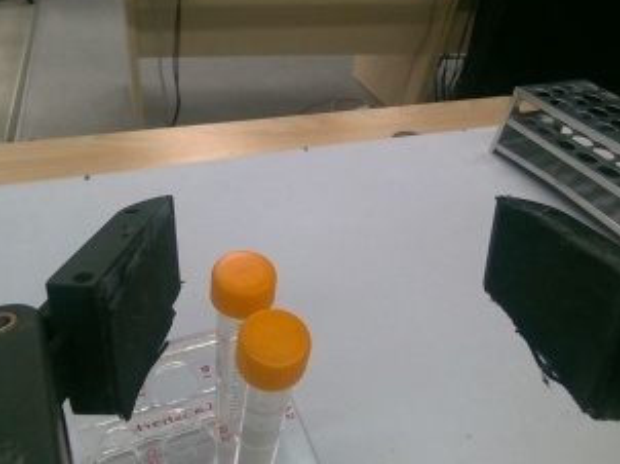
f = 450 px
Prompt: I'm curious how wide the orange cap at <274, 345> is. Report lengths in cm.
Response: 2.0 centimetres

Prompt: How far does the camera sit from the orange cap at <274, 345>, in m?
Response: 0.123 metres

